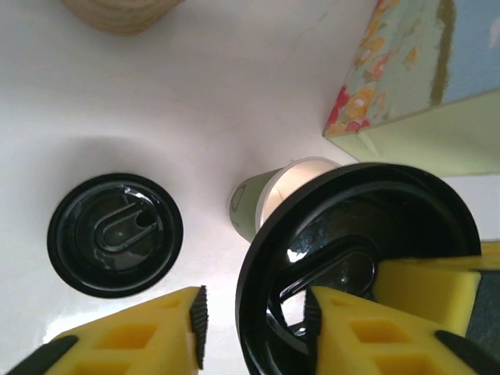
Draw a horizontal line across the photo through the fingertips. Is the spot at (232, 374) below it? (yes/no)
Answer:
Yes.
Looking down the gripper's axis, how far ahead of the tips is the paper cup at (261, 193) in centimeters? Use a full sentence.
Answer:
Along the tool axis, the paper cup at (261, 193) sits beyond the tool tip by 13 centimeters.
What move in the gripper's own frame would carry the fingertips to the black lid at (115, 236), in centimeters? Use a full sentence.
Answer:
In the end effector's own frame, reaching the black lid at (115, 236) takes a move of 10 centimeters left, 6 centimeters down and 12 centimeters forward.
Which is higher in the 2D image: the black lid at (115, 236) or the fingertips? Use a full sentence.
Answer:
The black lid at (115, 236) is higher in the 2D image.
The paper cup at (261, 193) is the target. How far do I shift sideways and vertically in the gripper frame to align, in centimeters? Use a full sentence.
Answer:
Aligning the claw with the paper cup at (261, 193) in gripper coordinates takes 1 centimeter right and 3 centimeters down.
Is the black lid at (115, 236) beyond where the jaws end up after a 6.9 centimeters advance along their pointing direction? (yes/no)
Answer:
Yes
